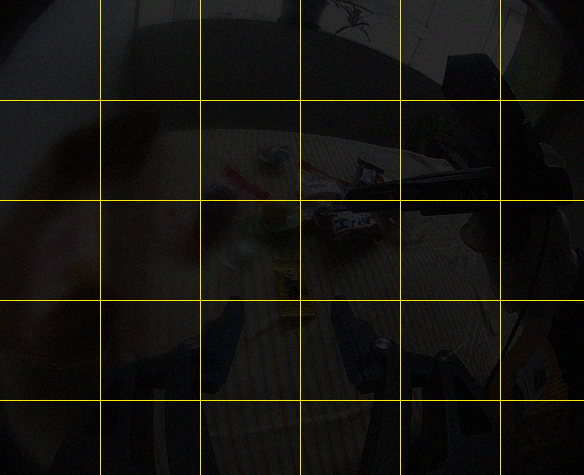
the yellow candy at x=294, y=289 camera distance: 16.8 cm.
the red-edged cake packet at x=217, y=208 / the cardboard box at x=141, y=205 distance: 6.6 cm.
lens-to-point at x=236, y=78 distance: 54.0 cm.
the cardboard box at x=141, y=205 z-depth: 13.2 cm.
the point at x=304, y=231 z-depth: 21.6 cm.
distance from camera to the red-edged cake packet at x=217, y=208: 18.2 cm.
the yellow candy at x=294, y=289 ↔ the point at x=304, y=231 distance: 6.8 cm.
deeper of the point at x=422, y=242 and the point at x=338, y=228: The point at x=422, y=242.
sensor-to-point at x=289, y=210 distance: 20.1 cm.
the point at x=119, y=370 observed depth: 5.2 cm.
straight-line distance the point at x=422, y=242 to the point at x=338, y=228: 13.7 cm.
